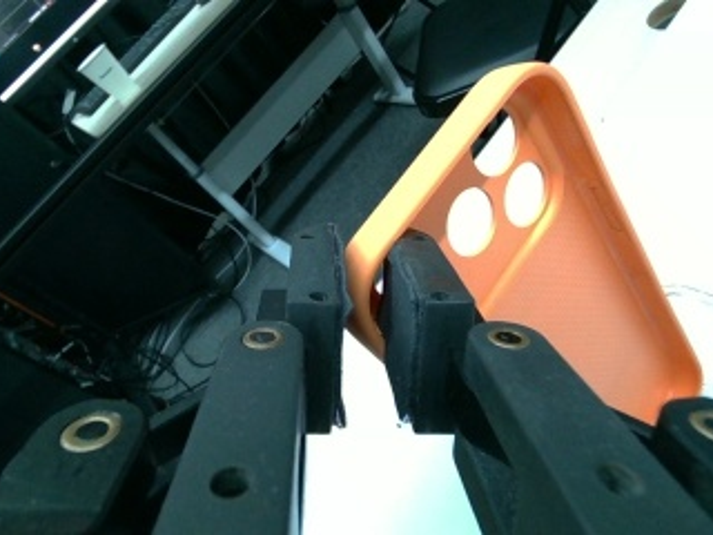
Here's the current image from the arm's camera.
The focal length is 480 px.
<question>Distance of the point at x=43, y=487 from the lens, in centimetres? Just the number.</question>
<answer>5.0</answer>
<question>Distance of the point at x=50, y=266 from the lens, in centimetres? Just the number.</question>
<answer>145.5</answer>
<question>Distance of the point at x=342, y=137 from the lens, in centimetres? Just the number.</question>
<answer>191.8</answer>
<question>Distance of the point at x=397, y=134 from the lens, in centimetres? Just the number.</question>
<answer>170.4</answer>
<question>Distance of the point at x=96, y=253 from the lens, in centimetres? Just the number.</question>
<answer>146.9</answer>
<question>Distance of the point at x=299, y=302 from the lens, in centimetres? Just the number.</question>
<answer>8.2</answer>
